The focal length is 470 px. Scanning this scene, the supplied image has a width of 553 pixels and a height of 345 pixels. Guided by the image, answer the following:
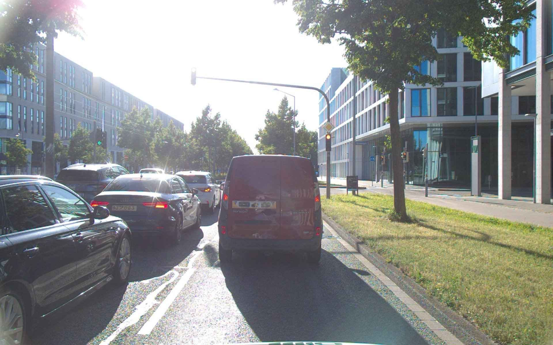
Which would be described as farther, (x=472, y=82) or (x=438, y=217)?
(x=472, y=82)

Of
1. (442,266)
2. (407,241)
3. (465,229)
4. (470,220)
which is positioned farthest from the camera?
(470,220)

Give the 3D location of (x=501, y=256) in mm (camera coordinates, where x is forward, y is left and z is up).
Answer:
(7945, -3763, -1423)

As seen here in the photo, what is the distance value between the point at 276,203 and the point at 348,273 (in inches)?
60.2

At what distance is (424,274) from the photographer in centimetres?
638

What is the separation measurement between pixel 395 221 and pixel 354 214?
1.86m

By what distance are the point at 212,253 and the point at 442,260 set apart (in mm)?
4033

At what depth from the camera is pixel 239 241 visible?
24.5ft

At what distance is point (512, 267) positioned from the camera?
7.01 metres

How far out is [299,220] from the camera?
7.49 meters

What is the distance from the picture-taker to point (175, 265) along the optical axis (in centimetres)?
748

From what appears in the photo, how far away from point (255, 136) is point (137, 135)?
17.3 m

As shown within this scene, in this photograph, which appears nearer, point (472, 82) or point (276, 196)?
point (276, 196)

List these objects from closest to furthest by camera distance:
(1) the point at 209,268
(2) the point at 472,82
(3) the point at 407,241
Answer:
(1) the point at 209,268 → (3) the point at 407,241 → (2) the point at 472,82

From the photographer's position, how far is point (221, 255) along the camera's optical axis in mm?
8505

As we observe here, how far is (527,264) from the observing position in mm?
7414

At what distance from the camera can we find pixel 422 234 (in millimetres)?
10599

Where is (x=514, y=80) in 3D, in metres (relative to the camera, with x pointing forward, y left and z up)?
(28.14, -14.12, 5.12)

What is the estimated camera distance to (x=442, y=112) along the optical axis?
49.2m

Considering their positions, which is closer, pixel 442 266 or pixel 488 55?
pixel 442 266

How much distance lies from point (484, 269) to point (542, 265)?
1.29 metres

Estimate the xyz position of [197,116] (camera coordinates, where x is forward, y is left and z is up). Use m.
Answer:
(69.28, 12.46, 7.50)

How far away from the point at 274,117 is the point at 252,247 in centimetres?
6118
